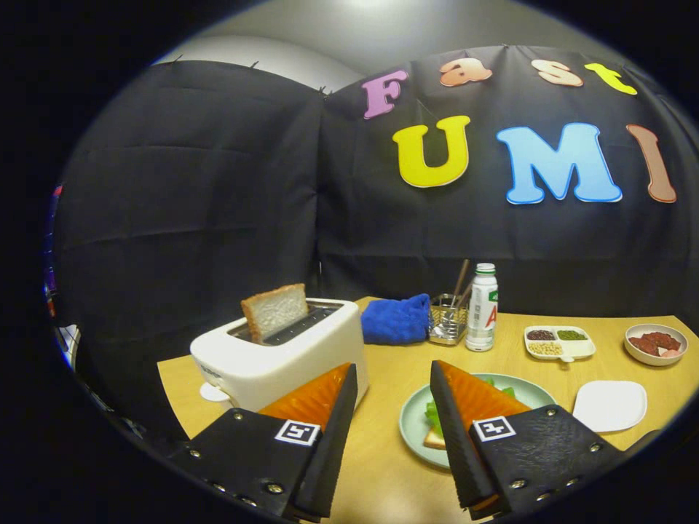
Estimate how far from the lens the blue cloth at (396,320) is. I need it in cm. Use a full sentence.
The camera sees the blue cloth at (396,320) at a depth of 52.9 cm.
In three-dimensional space, how far apart are the white toaster at (271,356) and the blue cloth at (396,320) (cm)? Use a full sentence.
Between the white toaster at (271,356) and the blue cloth at (396,320), the distance is 39.2 cm.
From where the camera sits, does the white toaster at (271,356) lie nearer than point (478,315)? Answer yes or no.
Yes
Tell me how far into the scene the white bottle at (482,307) sits, measured from the camera. I need it in cm. Use a full sentence.
From the lens, the white bottle at (482,307) is about 40.3 cm away.
What distance separates the pale green plate at (413,426) from the camera (cm)? Use a full sentence.
Looking through the camera, the pale green plate at (413,426) is about 21.7 cm away.
